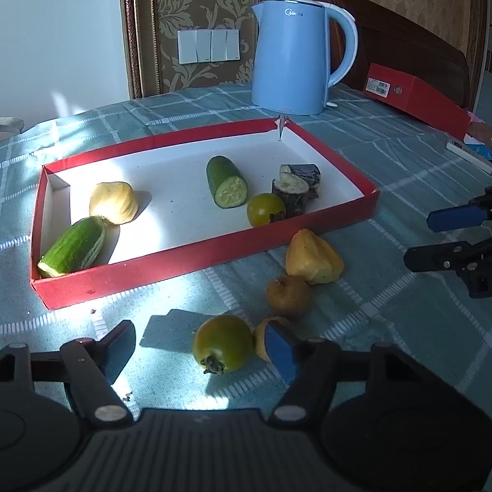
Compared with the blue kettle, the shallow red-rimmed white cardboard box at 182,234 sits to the left in the photo.
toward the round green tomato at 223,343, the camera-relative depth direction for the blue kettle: closer
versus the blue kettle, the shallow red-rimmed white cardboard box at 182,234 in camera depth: closer
